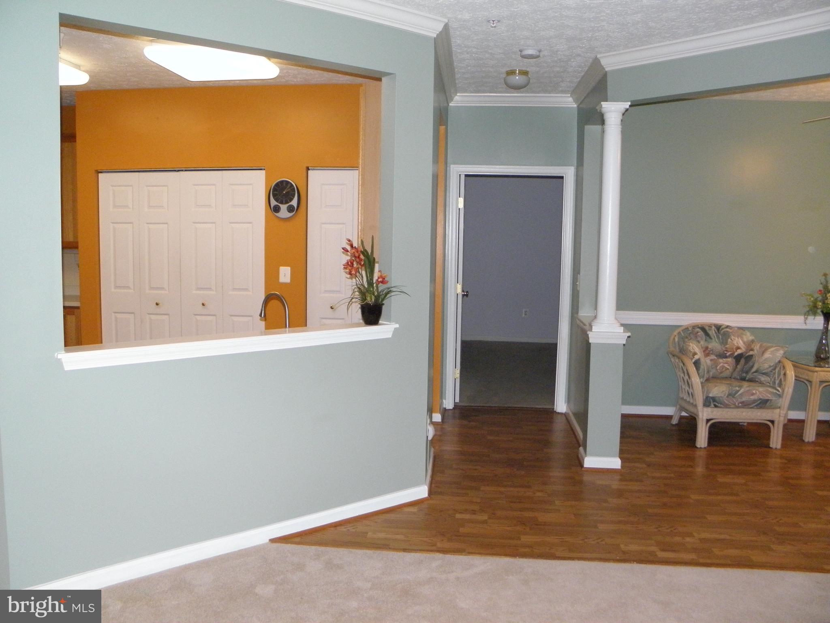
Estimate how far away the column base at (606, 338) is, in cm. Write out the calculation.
Endpoints: (587, 336), (630, 334)
True size ~ 28.5 cm
Size in the image = sqrt((630 - 587)**2 + (336 - 334)**2) = 43 px
Focal length ~ 670 px
Distance = focal length * true size / size in the image = 670 * 28.5 / 43 = 444.1 cm
